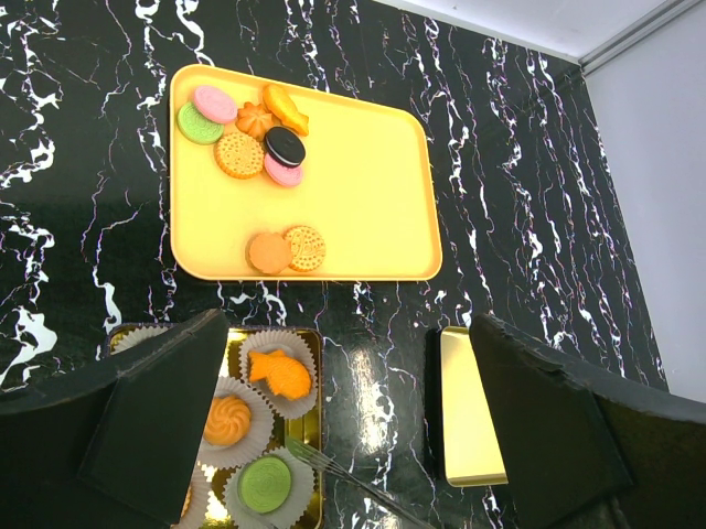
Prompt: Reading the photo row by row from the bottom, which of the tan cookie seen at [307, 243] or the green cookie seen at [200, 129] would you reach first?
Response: the tan cookie

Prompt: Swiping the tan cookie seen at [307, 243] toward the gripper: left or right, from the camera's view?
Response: right

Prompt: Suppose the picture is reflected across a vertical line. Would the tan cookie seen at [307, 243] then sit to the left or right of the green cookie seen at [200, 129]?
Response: left

